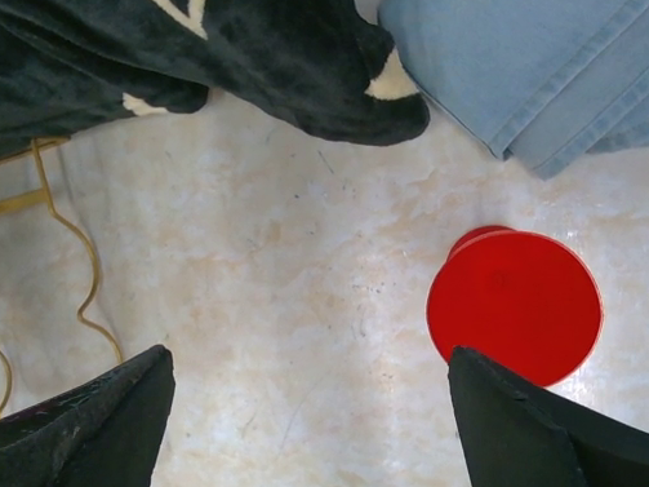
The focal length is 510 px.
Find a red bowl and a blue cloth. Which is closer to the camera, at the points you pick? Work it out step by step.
Red bowl: at (514, 296), depth ~ 25.0 cm
Blue cloth: at (556, 66), depth ~ 34.1 cm
Compare the depths: 25.0 < 34.1
Closer: red bowl
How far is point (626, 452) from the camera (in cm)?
7.1
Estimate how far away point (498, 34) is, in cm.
35.1
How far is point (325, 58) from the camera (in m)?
0.32
